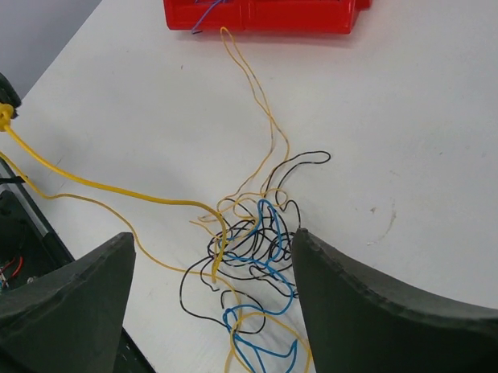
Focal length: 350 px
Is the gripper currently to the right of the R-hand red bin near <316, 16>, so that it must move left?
No.

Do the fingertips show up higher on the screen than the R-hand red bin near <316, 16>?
No.

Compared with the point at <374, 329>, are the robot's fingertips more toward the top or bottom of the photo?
The robot's fingertips are closer to the top edge than the point at <374, 329>.

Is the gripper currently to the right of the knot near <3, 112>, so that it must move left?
Yes.

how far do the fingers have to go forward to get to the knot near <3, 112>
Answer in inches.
Counting only the direction the gripper points, the knot near <3, 112> is ahead of the jaw tips by 1.1 inches.

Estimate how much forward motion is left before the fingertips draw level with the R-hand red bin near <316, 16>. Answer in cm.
Depth-wise, along the approach, the R-hand red bin near <316, 16> lies in front of the fingers by 27.1 centimeters.

